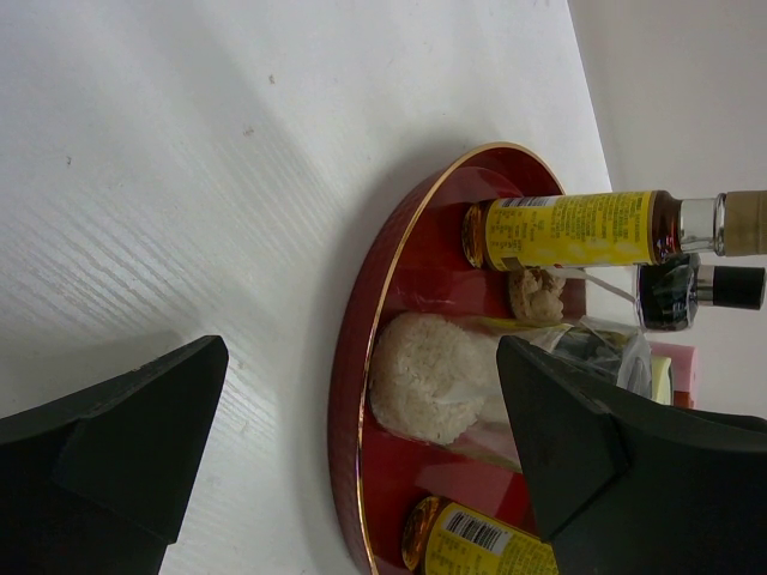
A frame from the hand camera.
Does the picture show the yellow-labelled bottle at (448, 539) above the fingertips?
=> No
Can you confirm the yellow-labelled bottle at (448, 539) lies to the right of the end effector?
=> Yes
